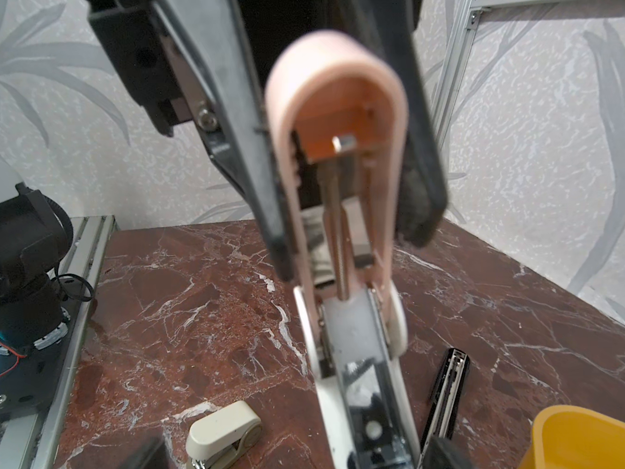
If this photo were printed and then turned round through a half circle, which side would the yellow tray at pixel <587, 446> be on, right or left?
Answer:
Left.
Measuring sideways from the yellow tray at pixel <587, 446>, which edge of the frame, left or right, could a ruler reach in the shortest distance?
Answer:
Right.
